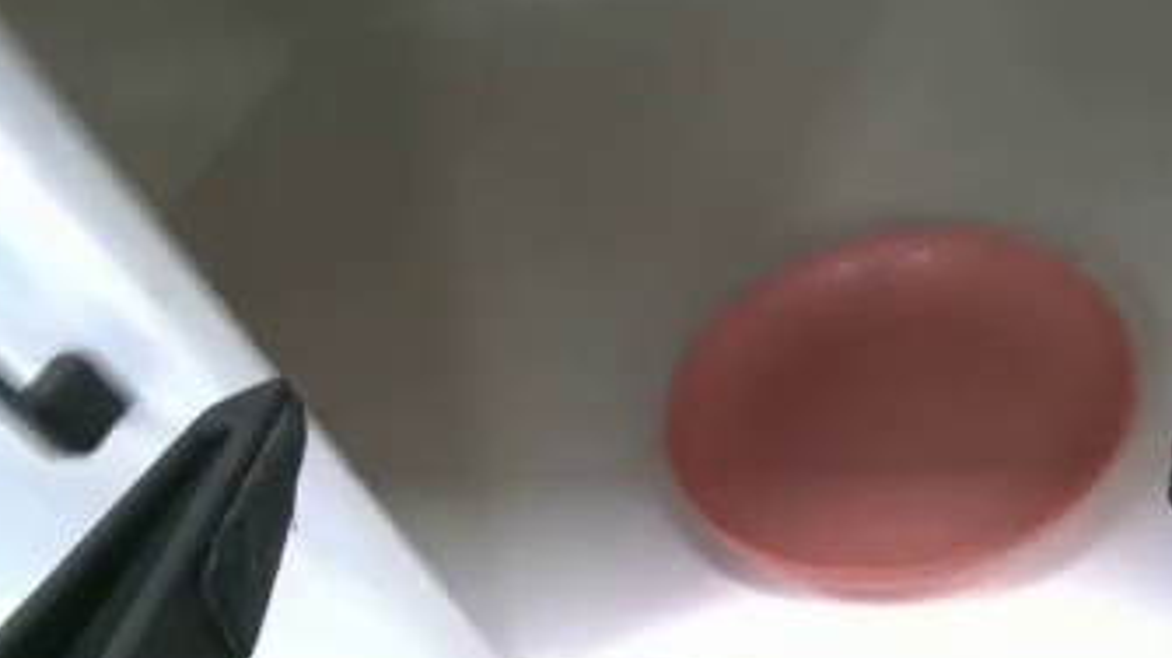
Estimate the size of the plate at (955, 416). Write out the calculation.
True span ≈ 16.8 cm
Edge pixels: (666, 416), (1135, 416)
Apparent span = 1135 − 666 = 469 px
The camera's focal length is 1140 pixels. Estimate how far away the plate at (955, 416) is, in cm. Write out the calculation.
Distance = focal length × true span / apparent span = 1140 × 16.8 / 469 = 40.8 cm
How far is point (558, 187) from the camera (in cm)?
57.9
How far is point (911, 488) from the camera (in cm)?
38.1
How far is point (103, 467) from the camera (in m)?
0.322
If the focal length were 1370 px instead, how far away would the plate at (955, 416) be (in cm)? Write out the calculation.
Distance = focal length × true span / apparent span = 1370 × 16.8 / 469 = 49.1 cm
